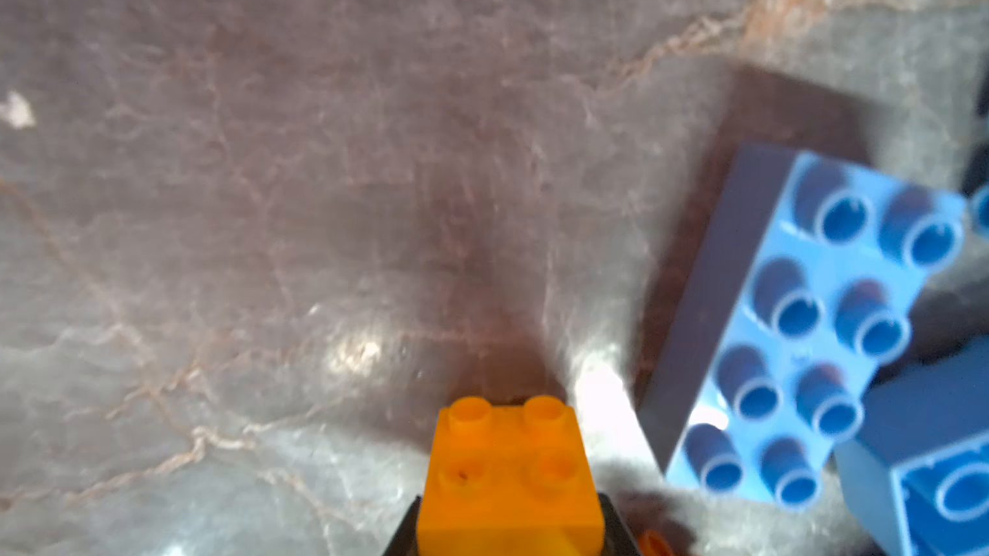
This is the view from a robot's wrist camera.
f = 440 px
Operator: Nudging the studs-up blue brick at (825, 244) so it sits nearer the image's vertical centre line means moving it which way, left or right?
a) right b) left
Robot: b) left
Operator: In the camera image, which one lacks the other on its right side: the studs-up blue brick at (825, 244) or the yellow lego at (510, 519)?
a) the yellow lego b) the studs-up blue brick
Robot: b) the studs-up blue brick
